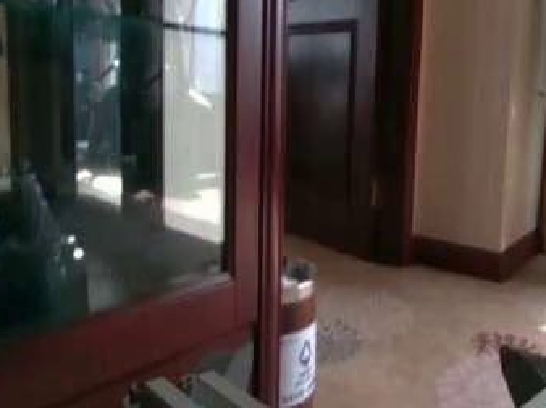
- The spot at (x=424, y=252) — depth? Tell me briefly.
- It's about 7.4 feet away.
- Measure the dark panelled door at pixel (x=336, y=16) to the spot at (x=99, y=384), straight line. Tell me briefly.
- roughly 6.5 feet
- How far is it from the spot at (x=424, y=252) over to the spot at (x=504, y=247)? Tell me briefly.
- 1.1 feet
- I want to know how far the dark panelled door at pixel (x=336, y=16) is from the camera. Tell me briefly.
- It's about 7.9 feet away.
- What depth does the camera see the spot at (x=396, y=368) at? Tell me briefly.
- I'd say 4.6 feet.
- Which is at less depth: the spot at (x=464, y=244) or the spot at (x=99, y=384)? Tell me briefly.
- The spot at (x=99, y=384) is the nearer one.
- How much distance lies between the spot at (x=62, y=202) and the spot at (x=246, y=253), point to point? Tell me briefly.
- I'd say 0.9 feet.
- Figure out whether the spot at (x=504, y=247) or the spot at (x=62, y=202) is nearer the camera. Tell me briefly.
- The spot at (x=62, y=202), by the look of it.
